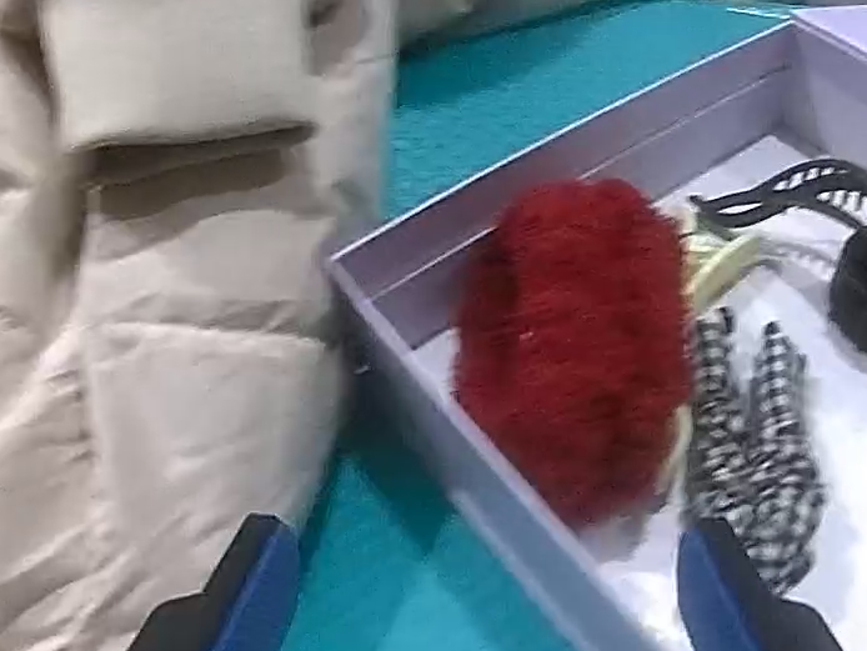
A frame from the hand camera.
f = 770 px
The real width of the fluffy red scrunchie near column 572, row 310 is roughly 6.8 centimeters.
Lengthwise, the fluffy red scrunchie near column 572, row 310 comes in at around 9.7 centimeters.
